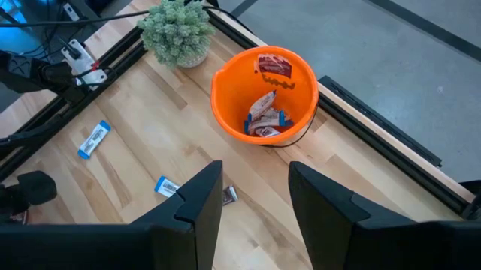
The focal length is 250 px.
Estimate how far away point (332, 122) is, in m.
0.49
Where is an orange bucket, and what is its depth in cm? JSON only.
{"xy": [243, 82], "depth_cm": 46.0}
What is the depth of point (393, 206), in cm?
41.9
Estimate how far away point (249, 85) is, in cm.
47.3
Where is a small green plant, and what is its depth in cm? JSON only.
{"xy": [174, 25], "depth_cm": 47.6}
